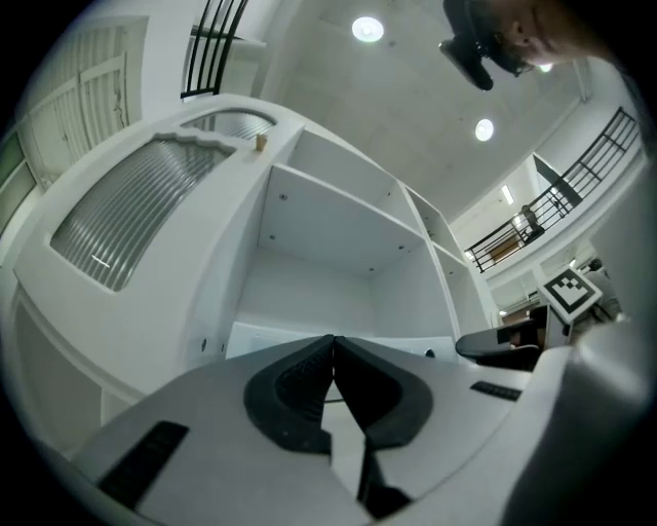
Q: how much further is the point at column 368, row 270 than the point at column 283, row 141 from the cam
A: 0.225m
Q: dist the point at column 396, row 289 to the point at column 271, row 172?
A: 0.416m
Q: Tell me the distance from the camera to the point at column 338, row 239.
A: 0.381m
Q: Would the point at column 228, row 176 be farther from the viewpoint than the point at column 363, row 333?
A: no
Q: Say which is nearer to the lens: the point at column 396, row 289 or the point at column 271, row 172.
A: the point at column 271, row 172
